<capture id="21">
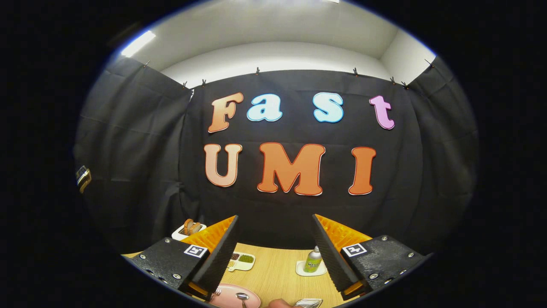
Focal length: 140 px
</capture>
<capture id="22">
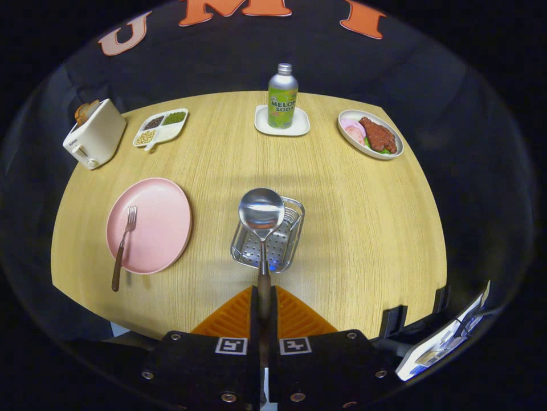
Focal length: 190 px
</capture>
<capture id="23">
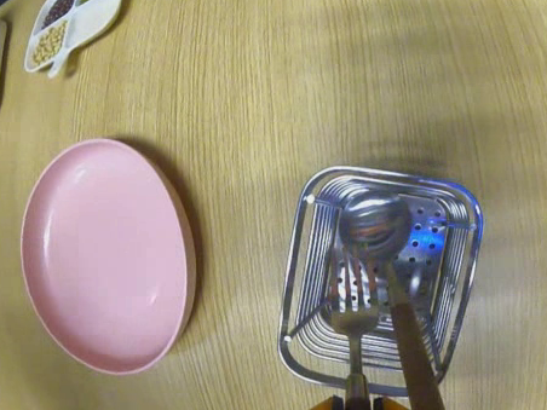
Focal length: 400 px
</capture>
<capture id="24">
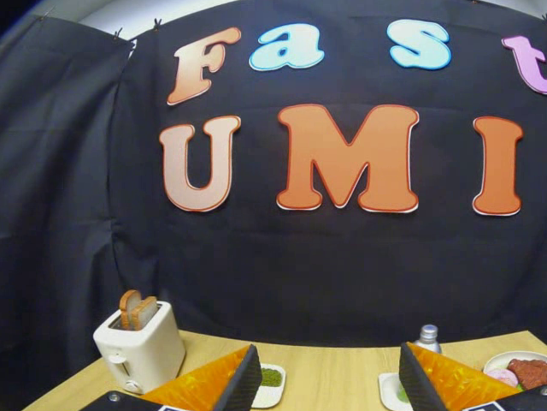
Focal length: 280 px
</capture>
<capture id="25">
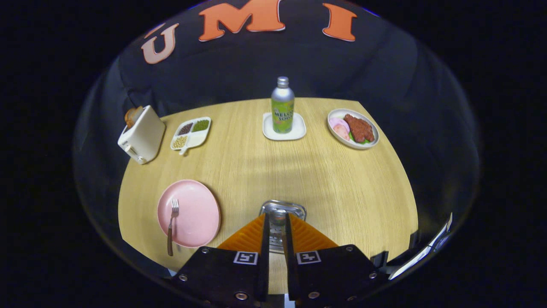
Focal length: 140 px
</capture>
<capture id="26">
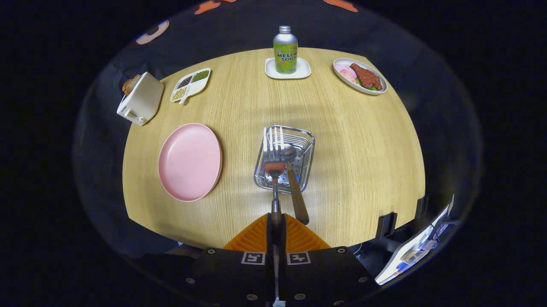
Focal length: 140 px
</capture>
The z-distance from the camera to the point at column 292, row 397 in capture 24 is seventeen inches.
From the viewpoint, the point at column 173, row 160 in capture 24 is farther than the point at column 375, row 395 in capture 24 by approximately eighteen inches.
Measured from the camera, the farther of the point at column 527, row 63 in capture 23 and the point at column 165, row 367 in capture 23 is the point at column 165, row 367 in capture 23.
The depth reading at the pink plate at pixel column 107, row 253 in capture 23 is thirteen inches.
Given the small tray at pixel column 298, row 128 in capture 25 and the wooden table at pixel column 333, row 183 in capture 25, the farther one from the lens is the small tray.
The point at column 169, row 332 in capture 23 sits eleven inches from the camera.
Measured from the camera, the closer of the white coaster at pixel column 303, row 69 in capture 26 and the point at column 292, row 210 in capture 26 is the point at column 292, row 210 in capture 26.
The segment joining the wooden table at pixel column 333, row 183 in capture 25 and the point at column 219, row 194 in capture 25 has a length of twelve inches.
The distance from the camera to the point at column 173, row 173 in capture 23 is twelve inches.
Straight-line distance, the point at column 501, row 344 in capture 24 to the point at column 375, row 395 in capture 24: sixteen inches.
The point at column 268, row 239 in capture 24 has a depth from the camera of twenty-nine inches.
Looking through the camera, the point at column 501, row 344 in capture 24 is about eighteen inches away.
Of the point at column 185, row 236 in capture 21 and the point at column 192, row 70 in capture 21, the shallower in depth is the point at column 185, row 236 in capture 21.
